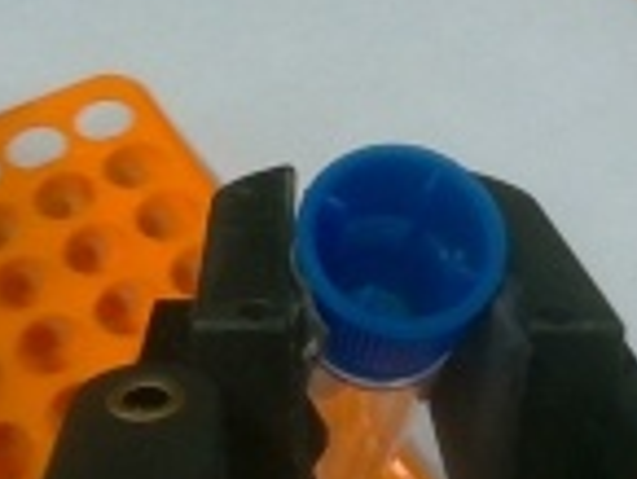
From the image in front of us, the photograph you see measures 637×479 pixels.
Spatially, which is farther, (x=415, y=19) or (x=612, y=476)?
(x=415, y=19)

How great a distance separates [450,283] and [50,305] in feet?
0.593

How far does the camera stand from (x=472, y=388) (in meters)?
0.087

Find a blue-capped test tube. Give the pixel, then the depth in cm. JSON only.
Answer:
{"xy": [397, 252], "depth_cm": 9.5}

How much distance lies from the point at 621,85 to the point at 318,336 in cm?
32.1

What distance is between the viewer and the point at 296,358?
0.077 meters

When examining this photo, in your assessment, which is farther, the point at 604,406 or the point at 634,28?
the point at 634,28

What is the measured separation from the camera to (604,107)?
369mm

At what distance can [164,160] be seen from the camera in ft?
0.931

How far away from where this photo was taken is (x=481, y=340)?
0.086 meters

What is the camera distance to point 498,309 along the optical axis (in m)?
0.081

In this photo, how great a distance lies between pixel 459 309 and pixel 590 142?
29.2 cm

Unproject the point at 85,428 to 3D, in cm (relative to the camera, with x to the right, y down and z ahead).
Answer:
(-1.6, 1.3, 6.6)

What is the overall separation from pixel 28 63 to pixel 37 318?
6.57 inches

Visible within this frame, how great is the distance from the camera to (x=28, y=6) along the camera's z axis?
0.404 meters

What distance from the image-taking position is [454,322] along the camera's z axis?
3.27 inches

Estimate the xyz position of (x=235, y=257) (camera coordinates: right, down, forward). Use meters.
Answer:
(-0.007, 0.002, 0.085)

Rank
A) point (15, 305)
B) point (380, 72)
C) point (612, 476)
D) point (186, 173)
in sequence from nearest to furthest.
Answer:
point (612, 476)
point (15, 305)
point (186, 173)
point (380, 72)
